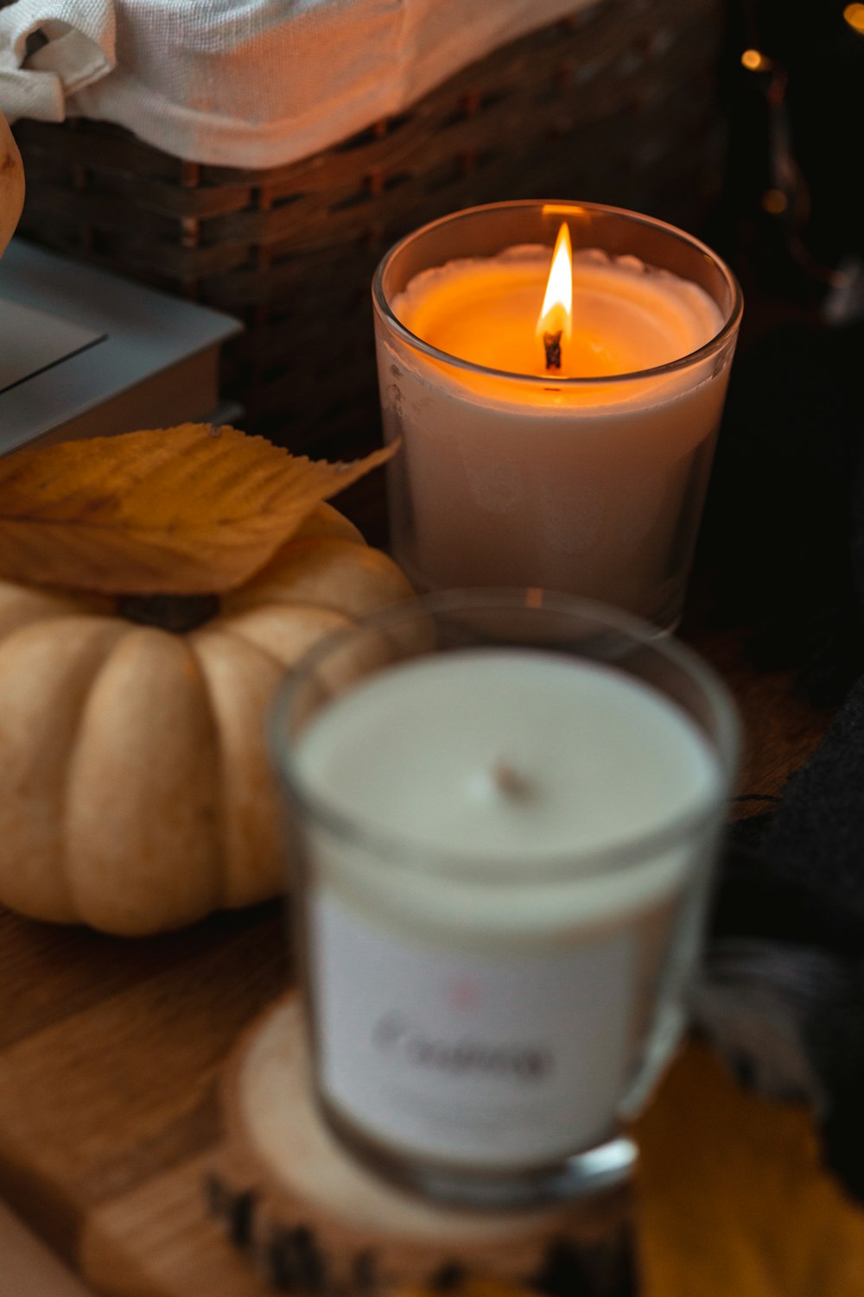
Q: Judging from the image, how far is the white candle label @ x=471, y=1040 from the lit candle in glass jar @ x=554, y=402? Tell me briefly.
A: It comes to 17.4 cm.
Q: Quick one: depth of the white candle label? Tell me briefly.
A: I'd say 37.4 cm.
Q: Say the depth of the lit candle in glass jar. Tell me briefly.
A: 49.7 cm.
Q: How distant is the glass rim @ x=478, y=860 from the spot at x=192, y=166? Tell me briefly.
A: Looks like 26.5 cm.
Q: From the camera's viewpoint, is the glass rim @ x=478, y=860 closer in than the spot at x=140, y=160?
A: Yes
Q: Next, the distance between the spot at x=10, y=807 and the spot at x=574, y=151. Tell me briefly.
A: I'd say 30.4 cm.
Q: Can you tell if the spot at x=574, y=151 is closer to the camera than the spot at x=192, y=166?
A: No
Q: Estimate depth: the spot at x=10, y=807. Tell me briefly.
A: It's roughly 44.3 cm from the lens.
